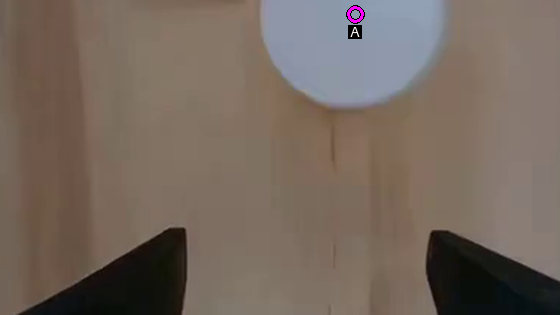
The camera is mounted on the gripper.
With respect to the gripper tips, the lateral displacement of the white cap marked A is 0.009 m to the right.
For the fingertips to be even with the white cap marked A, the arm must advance 0.023 m.
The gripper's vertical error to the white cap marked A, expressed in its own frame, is 0.052 m up.
